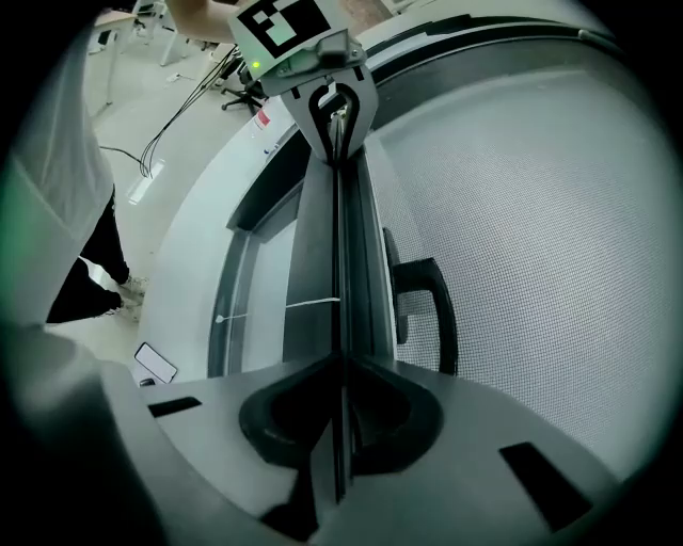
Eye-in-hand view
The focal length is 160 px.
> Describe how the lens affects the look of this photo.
The wide fisheye lens bends straight edges and leaves the corners dark.
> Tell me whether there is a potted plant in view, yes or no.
No, none is visible.
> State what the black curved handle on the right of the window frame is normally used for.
It is normally gripped to open, close or latch the window.
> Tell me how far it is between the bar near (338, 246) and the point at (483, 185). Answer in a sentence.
I'd say 19.3 cm.
